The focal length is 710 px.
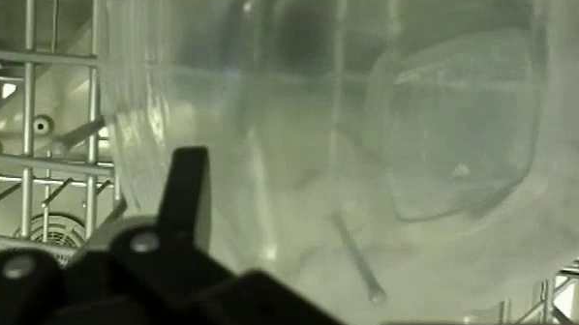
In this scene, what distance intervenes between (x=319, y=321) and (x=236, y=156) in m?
0.115

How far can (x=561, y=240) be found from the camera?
0.730 feet

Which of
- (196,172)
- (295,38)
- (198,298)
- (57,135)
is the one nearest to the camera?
(198,298)

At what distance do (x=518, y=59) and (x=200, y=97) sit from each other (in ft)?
0.296

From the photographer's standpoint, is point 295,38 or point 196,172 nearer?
point 196,172

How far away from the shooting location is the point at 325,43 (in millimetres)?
193

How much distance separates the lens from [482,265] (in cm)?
21.9

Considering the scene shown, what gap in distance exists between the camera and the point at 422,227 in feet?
0.692

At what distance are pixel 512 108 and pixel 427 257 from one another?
5.0 centimetres

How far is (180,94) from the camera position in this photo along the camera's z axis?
20.2 cm

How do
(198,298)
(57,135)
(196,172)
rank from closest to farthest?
(198,298) < (196,172) < (57,135)

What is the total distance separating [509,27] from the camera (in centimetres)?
19.6

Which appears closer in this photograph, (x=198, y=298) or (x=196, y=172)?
(x=198, y=298)

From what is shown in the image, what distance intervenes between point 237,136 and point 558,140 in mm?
94

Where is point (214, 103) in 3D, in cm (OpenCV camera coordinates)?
(-2.1, -1.7, 20.0)

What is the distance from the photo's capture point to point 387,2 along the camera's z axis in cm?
19.1

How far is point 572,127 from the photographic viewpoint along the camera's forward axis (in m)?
0.211

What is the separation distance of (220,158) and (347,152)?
0.119 feet

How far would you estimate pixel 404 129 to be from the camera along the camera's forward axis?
0.660ft

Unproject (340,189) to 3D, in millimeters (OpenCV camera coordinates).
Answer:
(14, 7, 205)

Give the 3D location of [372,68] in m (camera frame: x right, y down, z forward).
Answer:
(0.023, -0.026, 0.195)

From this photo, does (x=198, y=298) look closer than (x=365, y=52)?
Yes

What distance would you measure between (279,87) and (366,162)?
33 mm
